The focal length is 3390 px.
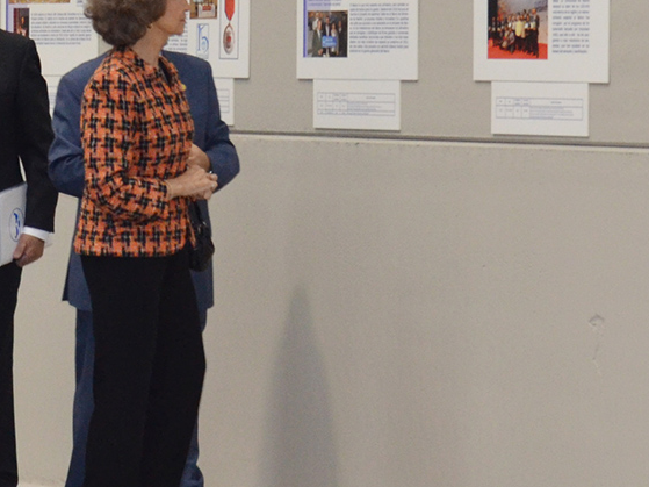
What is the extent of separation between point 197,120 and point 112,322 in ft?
3.38

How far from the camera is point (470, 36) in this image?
1051 cm

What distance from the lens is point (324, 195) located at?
1126cm

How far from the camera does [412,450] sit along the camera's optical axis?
10880 mm

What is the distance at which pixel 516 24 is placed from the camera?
33.8ft

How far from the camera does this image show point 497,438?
34.4 ft

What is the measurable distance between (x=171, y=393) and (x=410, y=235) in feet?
4.06

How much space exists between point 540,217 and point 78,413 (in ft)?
5.34

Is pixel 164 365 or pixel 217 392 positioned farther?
pixel 217 392

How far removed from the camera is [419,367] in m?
10.8

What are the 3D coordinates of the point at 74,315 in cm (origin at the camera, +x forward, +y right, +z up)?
(1285, -95, -27)

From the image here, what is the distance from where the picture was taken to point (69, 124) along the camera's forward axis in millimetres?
10384

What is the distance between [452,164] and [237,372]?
4.95ft

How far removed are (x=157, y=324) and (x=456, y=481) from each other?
1322mm

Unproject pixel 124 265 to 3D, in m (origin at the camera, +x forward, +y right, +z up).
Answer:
(9.63, -0.57, -0.06)

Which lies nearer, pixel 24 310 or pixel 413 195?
pixel 413 195

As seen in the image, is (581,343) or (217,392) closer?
(581,343)

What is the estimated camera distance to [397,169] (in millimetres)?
10875

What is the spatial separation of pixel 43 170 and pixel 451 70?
1467mm

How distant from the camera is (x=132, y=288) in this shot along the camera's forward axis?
965cm

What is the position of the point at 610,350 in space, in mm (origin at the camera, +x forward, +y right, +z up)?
(9968, 837, -313)
